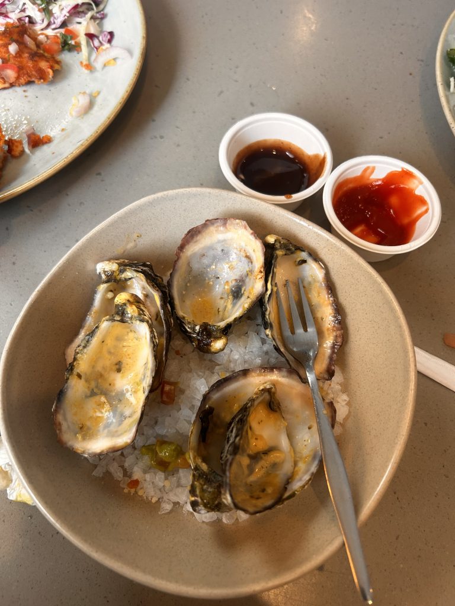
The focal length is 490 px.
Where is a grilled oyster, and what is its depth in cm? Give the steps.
Position in the image: (108, 381)
Edge pixels: (82, 454), (139, 299)
Span in pixels = sqrt((139 - 82)^2 + (454 - 299)^2) = 165 px
True span ≈ 7.6 cm
Distance from the camera = focal length * true span / span in pixels = 490 * 7.6 / 165 = 22.6 cm
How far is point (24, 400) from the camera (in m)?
0.22
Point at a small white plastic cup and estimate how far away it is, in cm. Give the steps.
Position in the image: (380, 171)
Edge pixels: (327, 180), (433, 233)
Span in pixels = sqrt((433 - 327)^2 + (233 - 180)^2) = 119 px
True span ≈ 6.3 cm
Distance from the camera = focal length * true span / span in pixels = 490 * 6.3 / 119 = 25.9 cm
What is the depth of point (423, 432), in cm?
25.5
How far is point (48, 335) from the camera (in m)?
0.23
